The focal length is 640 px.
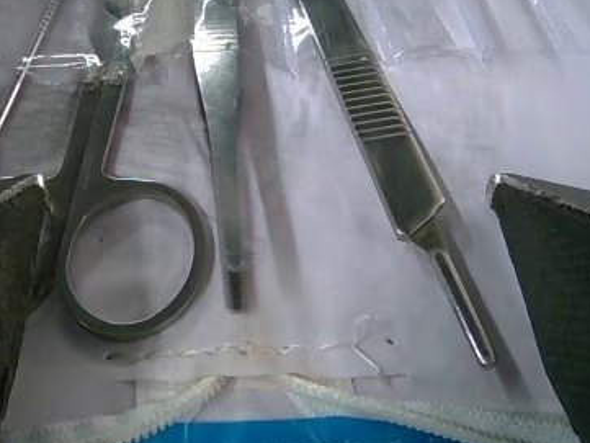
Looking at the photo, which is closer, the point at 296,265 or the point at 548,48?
the point at 296,265

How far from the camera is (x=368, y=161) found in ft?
0.352

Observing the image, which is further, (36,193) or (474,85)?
(474,85)

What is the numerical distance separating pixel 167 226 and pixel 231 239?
10 millimetres

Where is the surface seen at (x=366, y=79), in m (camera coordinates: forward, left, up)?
(0.115, -0.013, 0.025)

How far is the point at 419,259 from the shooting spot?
0.098 metres

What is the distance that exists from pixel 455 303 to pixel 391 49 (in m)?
0.050

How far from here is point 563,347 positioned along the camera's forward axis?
0.086 meters

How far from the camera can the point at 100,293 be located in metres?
0.091

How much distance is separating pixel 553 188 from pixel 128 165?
0.208 ft

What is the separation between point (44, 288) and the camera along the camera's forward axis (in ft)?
0.298

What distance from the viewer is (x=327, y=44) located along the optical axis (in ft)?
0.388

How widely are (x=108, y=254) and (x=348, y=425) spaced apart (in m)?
0.041

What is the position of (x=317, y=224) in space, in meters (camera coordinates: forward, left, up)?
(0.099, -0.003, 0.000)

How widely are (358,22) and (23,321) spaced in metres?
0.082

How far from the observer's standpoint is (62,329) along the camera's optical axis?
0.088 metres

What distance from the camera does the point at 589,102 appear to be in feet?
0.377

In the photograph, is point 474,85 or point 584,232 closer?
point 584,232

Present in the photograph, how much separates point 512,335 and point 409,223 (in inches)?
0.83

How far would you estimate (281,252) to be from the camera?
96 mm

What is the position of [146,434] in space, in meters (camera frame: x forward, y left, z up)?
(0.082, 0.019, -0.027)
